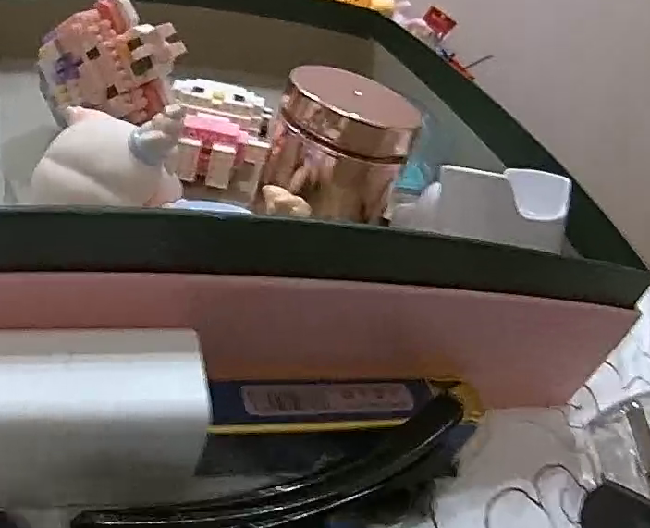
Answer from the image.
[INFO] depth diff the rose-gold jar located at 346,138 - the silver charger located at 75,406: 8.5 cm
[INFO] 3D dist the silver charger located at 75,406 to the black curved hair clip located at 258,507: 4.5 cm
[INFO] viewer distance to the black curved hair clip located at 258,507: 10.9 cm
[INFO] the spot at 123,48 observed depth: 17.4 cm
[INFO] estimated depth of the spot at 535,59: 141.3 cm
